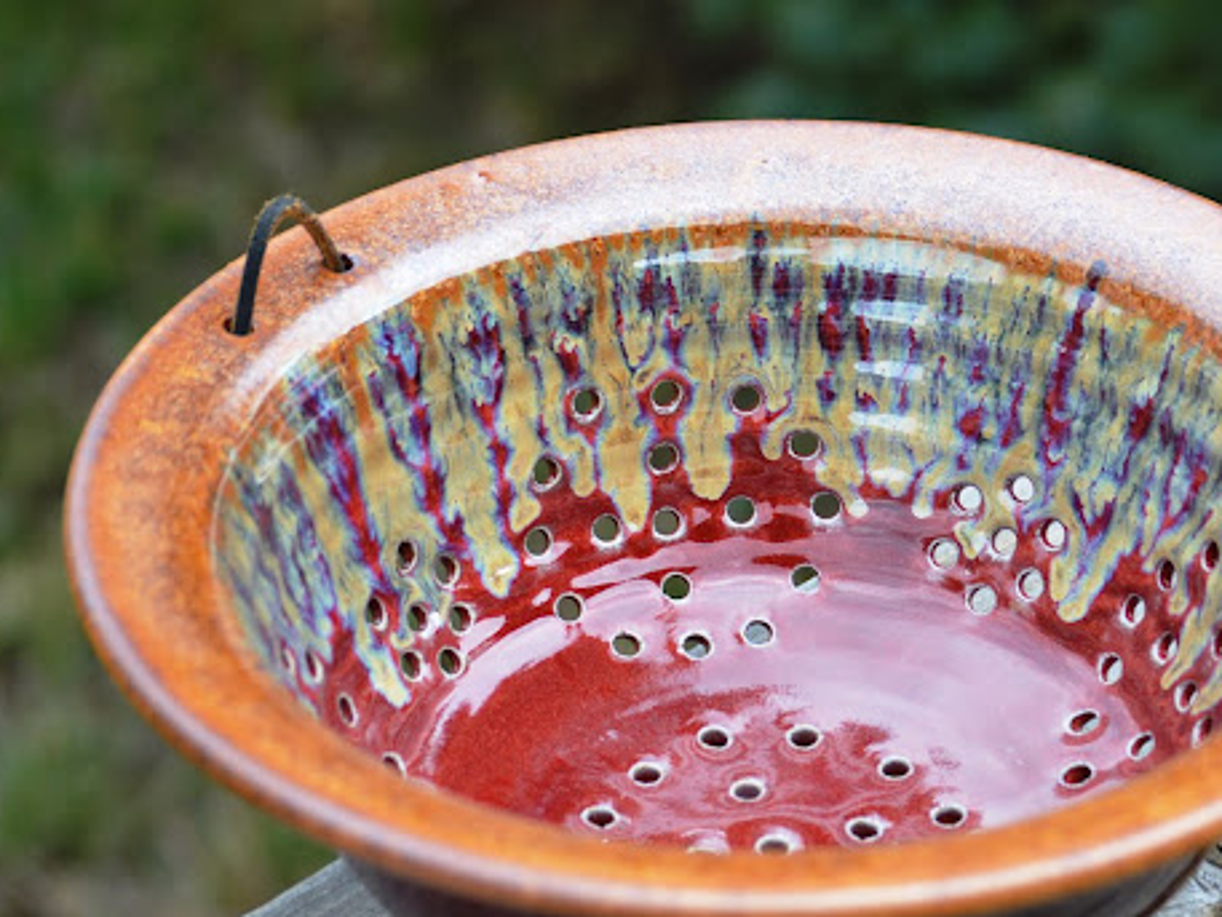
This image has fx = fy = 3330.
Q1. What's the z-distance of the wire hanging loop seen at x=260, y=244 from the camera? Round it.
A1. I'd estimate 23 in.

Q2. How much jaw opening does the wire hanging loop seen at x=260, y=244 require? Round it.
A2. It's about 1 in across.

